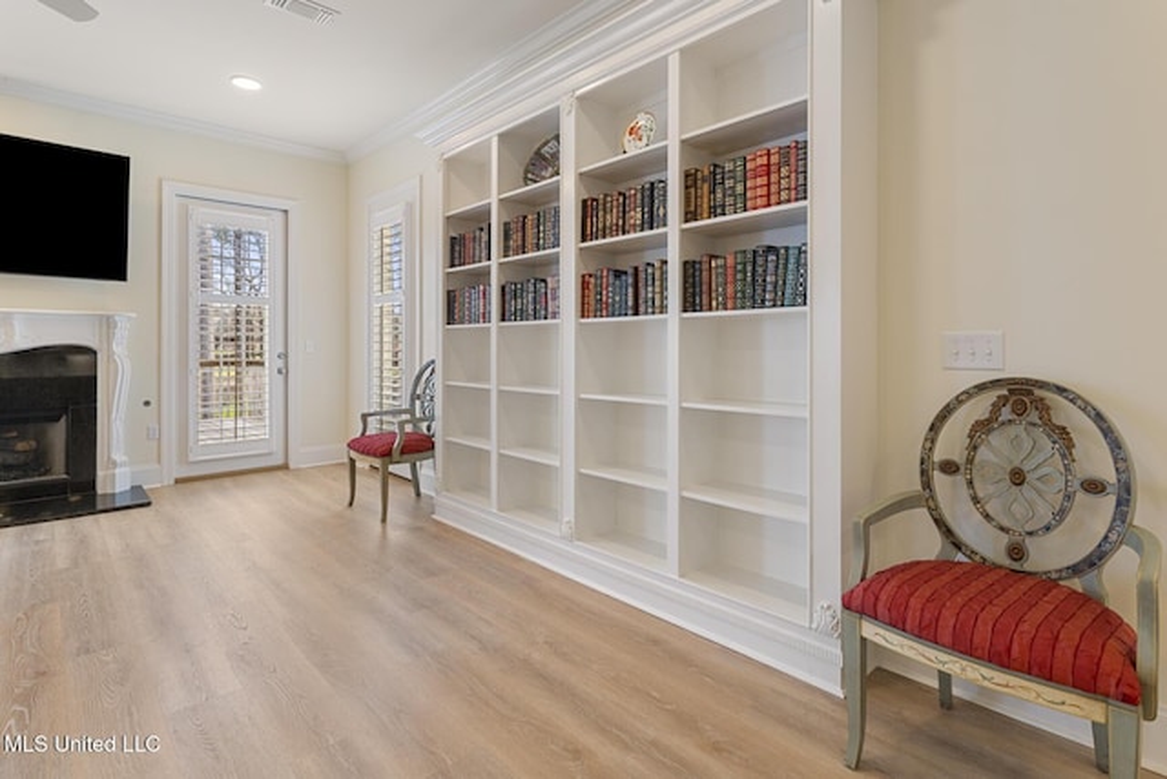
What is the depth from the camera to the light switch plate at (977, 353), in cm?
191.4
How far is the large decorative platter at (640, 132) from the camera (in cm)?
278.1
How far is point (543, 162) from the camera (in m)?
3.309
